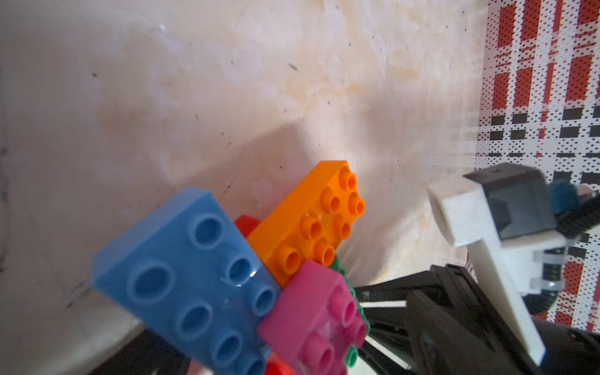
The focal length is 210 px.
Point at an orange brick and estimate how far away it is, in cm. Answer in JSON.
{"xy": [305, 228], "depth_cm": 8.7}
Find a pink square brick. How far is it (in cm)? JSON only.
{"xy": [313, 324], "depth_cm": 7.2}
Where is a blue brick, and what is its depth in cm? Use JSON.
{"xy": [186, 291], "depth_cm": 5.9}
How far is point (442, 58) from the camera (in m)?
0.276
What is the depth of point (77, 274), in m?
0.073
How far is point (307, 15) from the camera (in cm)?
12.4
